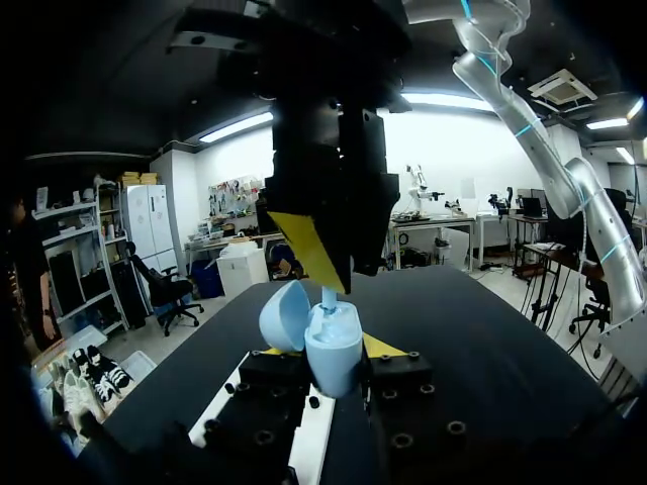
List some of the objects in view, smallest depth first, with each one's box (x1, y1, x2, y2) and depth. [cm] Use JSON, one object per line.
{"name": "black office chair", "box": [126, 241, 204, 336], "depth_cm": 168.9}
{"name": "white workbench", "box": [391, 216, 475, 273], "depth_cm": 207.8}
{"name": "white cabinet", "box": [216, 249, 269, 300], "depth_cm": 211.6}
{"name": "white workbench", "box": [476, 212, 512, 267], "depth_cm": 233.0}
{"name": "blue trash bin", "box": [191, 260, 224, 298], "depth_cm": 261.0}
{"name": "white workbench", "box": [186, 232, 284, 275], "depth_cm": 270.9}

